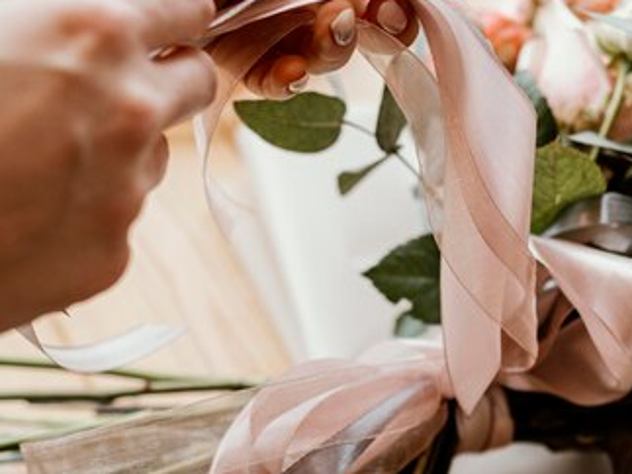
How far does the pink rose @ (x=566, y=67) lie from the point of view of this shot?
roughly 97.4 centimeters
How far does the surface at (x=357, y=273) lie from the point of view of this shot?
roughly 111.8 centimeters
How far does the surface at (x=249, y=300) lie from the point of view of this shot?
roughly 116.9 centimeters
